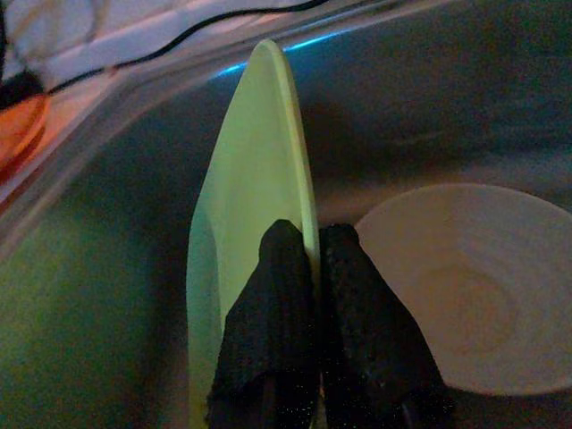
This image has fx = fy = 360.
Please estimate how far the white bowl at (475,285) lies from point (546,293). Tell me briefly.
Roughly 2 in in a straight line.
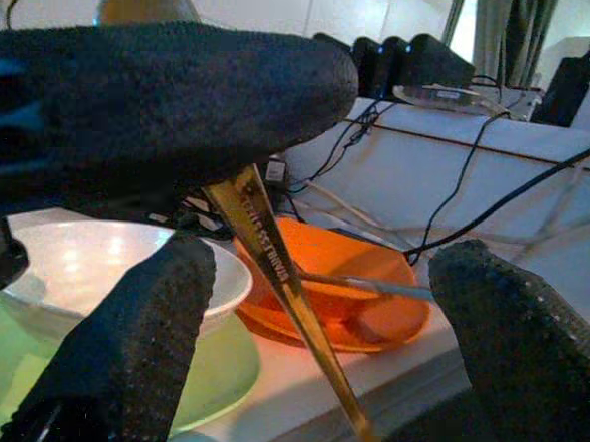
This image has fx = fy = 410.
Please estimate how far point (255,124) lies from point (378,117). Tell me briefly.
Roughly 20 in in a straight line.
